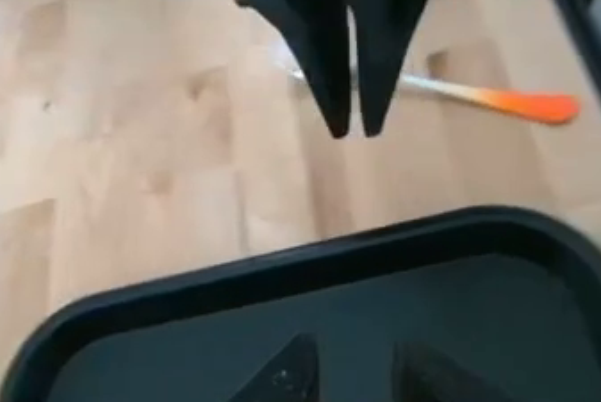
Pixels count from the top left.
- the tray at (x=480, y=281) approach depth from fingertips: 8.0 inches
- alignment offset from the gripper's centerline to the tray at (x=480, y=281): right: 3.4 inches, then down: 2.4 inches
